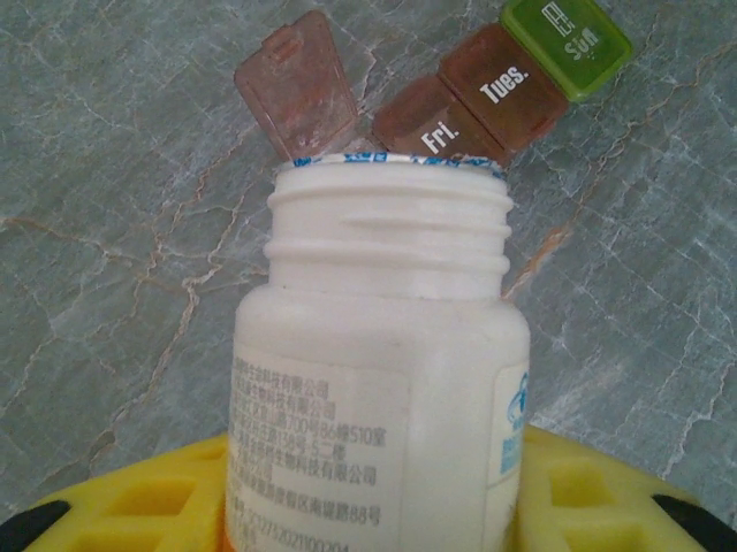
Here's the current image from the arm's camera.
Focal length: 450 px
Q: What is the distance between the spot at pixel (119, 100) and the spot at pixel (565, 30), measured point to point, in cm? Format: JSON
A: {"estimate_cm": 15.3}
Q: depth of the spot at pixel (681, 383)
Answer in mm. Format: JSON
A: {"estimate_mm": 166}
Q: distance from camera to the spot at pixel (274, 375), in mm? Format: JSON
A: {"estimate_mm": 60}
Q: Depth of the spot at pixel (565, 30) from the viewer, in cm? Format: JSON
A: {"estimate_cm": 14.6}
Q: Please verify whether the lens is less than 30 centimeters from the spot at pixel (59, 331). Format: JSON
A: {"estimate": true}
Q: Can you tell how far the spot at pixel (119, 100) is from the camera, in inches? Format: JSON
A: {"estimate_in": 6.2}
